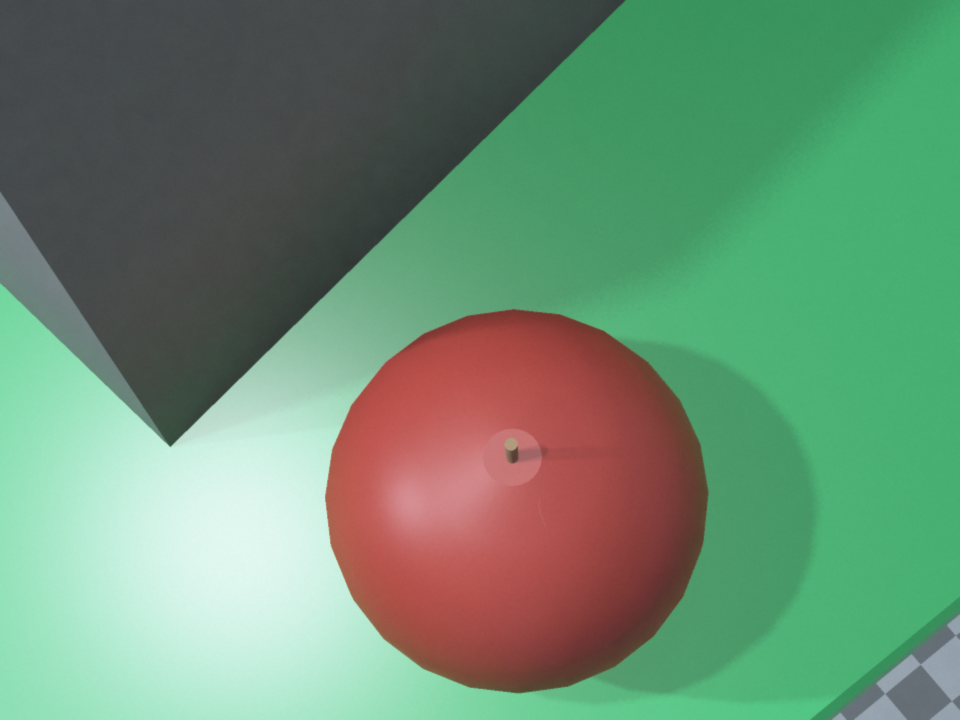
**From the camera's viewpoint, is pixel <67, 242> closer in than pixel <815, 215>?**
Yep.

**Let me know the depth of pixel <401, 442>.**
Roughly 462mm.

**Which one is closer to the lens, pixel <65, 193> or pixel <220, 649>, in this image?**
Pixel <65, 193>.

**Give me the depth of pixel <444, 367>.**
Roughly 468mm.

